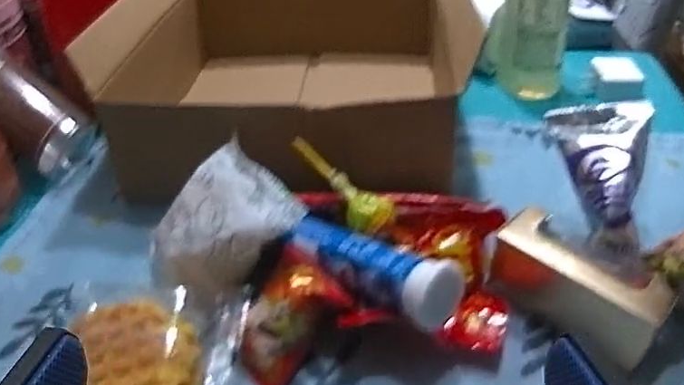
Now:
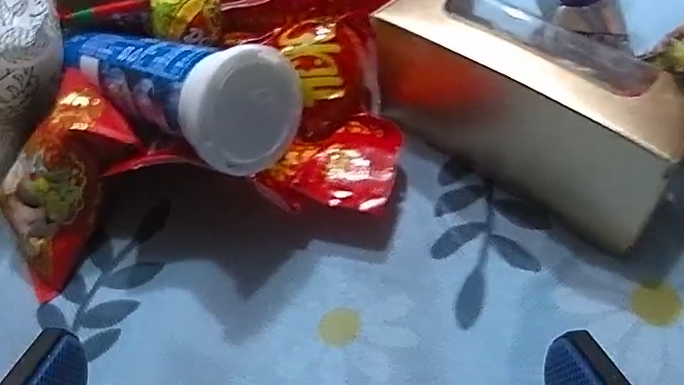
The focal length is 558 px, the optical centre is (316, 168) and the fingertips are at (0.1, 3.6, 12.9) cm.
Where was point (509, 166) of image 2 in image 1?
[565, 322]
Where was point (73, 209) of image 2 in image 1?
[299, 340]
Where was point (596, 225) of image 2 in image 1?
[614, 357]
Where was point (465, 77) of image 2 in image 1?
[543, 271]
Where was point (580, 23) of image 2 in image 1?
[611, 237]
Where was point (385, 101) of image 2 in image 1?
[492, 277]
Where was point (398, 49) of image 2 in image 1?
[508, 253]
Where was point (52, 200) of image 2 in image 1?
[289, 334]
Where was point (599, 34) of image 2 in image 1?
[622, 246]
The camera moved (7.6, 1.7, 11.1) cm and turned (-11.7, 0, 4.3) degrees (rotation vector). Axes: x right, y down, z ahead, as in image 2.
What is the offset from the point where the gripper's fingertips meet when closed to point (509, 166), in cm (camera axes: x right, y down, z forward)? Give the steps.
Match in image 1: (565, 322)
Lens distortion: too large to triangulate
Depth by eye ≈ 16.1 cm
Right of the camera ≈ 5.8 cm
Down from the camera ≈ 0.0 cm
Offset = (right, down, depth) - fingertips = (5.8, 0.0, 16.1) - (0.1, 3.6, 12.9) = (5.7, -3.6, 3.2) cm
Between the fingers? no
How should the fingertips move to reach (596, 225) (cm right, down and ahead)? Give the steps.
Match in image 1: (614, 357)
Lens distortion: too large to triangulate
Depth by eye ≈ 14.5 cm
Right of the camera ≈ 8.0 cm
Down from the camera ≈ 1.6 cm
Offset = (right, down, depth) - fingertips = (8.0, 1.6, 14.5) - (0.1, 3.6, 12.9) = (7.9, -2.0, 1.6) cm
Between the fingers? no
